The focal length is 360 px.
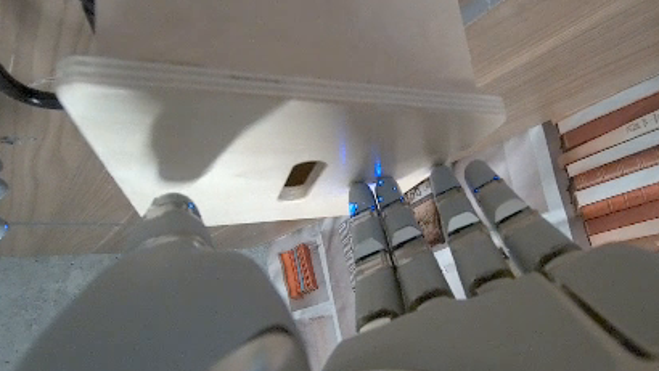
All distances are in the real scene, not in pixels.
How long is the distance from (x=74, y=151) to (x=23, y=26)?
0.198m

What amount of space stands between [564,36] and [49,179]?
60.8 centimetres

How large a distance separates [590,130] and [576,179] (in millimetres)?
55

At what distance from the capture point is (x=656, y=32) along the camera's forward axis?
322 millimetres

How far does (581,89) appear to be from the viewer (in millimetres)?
400

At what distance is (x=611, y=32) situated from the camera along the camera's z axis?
0.320 m

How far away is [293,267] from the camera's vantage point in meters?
0.913

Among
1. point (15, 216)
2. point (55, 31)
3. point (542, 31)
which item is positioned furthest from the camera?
point (15, 216)

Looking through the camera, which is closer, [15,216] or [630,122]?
[630,122]

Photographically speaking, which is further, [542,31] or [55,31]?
[542,31]

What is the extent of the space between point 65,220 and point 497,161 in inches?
26.33

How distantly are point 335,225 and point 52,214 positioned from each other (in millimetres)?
456

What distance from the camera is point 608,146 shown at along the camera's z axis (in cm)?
37.6

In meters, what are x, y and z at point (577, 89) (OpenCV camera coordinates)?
(0.304, -0.109, 0.403)

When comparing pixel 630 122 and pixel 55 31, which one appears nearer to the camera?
pixel 55 31

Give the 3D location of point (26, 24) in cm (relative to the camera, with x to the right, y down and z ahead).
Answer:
(-18.7, -9.1, 27.2)

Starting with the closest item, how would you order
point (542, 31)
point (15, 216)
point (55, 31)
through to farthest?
point (55, 31)
point (542, 31)
point (15, 216)

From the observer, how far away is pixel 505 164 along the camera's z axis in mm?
477

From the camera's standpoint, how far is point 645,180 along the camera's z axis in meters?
0.345

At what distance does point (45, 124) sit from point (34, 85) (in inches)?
2.77

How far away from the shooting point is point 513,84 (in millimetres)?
415

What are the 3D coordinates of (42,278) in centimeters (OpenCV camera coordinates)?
(-50.2, 15.9, 72.7)

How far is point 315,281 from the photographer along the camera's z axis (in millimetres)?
841
